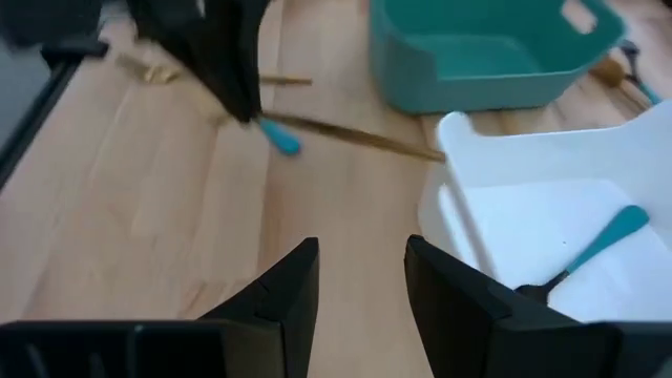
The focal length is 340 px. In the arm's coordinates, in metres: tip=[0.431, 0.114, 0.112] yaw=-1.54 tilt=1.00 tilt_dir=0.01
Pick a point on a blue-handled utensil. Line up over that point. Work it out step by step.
Blue-handled utensil: pixel (628, 221)
Where the gripper would land: (346, 339)
Gap right in the picture ≈ 0.215 m
Gap up in the picture ≈ 0.083 m
Picture right, in the arm's axes = (cos(yaw), sin(yaw)) = (cos(-1.54), sin(-1.54)) = (0.031, -1.000)
Picture up, in the arm's axes = (-sin(yaw), cos(yaw)) = (1.000, 0.031)
Move = gap right × picture right + gap up × picture up = 0.215 × (0.031, -1.000) + 0.083 × (1.000, 0.031) = (0.090, -0.212) m
Goal = tip + move = (0.431, 0.114) + (0.090, -0.212) = (0.521, -0.098) m
Length of the move = √(0.090² + (-0.212)²) = 0.230 m
Lined up before the move (within 0.02 m)? 0.230 ≥ 0.02, so no
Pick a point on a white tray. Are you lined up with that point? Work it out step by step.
White tray: pixel (526, 193)
Where the gripper would land: (346, 339)
Gap right in the picture ≈ 0.147 m
Gap up in the picture ≈ 0.110 m
Picture right, in the arm's axes = (cos(yaw), sin(yaw)) = (cos(-1.54), sin(-1.54)) = (0.031, -1.000)
Picture up, in the arm's axes = (-sin(yaw), cos(yaw)) = (1.000, 0.031)
Move = gap right × picture right + gap up × picture up = 0.147 × (0.031, -1.000) + 0.110 × (1.000, 0.031) = (0.115, -0.144) m
Goal = tip + move = (0.431, 0.114) + (0.115, -0.144) = (0.546, -0.030) m
Length of the move = √(0.115² + (-0.144)²) = 0.184 m
Lined up (within 0.02 m)? 0.184 ≥ 0.02, so no
